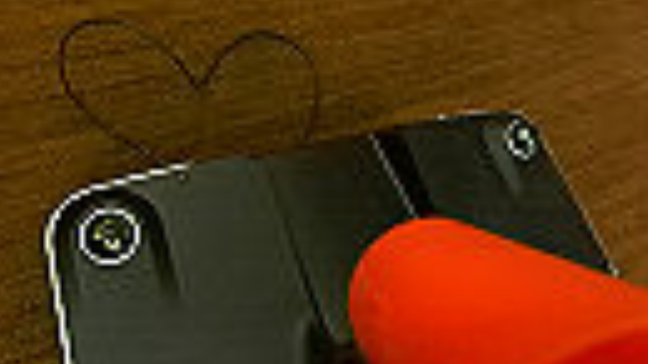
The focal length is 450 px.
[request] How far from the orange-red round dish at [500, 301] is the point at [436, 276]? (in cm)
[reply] 2.7
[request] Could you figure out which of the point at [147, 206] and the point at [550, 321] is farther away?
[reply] point at [147, 206]
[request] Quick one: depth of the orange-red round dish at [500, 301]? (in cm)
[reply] 11.6
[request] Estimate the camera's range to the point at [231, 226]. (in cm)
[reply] 47.0
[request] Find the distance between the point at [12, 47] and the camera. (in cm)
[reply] 72.6
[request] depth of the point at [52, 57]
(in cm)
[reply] 72.1
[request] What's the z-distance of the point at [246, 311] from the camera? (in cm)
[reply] 44.4
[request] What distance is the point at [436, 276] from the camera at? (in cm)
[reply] 14.1
